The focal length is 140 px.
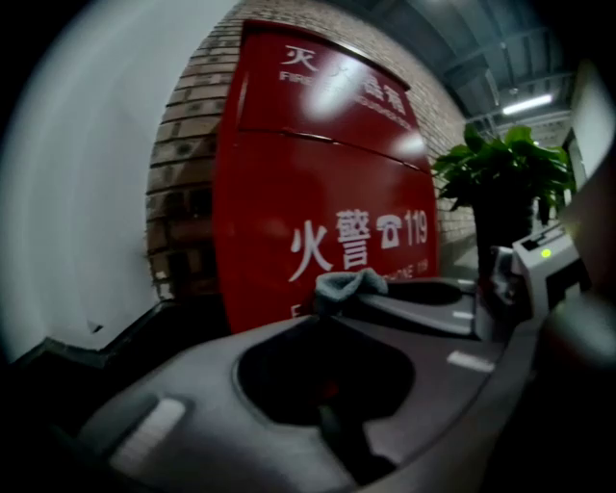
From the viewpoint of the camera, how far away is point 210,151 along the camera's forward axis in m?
0.242

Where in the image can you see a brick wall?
[184,145]

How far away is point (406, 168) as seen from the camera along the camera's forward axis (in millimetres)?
183

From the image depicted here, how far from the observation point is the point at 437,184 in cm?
61.1

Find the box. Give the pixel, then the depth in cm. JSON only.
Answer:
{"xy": [318, 174], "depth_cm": 12.5}

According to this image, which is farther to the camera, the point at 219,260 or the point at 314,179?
the point at 314,179

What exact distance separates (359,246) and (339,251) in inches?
1.01

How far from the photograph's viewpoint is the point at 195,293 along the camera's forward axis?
242mm

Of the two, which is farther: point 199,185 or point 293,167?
point 199,185

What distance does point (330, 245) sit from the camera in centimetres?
13.2

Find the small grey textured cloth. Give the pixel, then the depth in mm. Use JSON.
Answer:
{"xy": [346, 286], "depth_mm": 114}

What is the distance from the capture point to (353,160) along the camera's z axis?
0.464 ft

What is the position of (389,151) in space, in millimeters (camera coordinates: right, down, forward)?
(103, -125, 166)

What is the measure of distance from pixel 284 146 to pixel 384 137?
147 millimetres

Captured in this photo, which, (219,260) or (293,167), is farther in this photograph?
(293,167)

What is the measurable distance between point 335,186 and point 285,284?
0.330 feet

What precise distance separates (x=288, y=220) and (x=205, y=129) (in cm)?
34.8

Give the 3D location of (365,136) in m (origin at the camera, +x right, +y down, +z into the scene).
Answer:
(0.062, -0.130, 0.148)

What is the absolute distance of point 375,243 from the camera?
0.513ft

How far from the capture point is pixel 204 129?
23.0 centimetres

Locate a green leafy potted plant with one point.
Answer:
(500, 174)
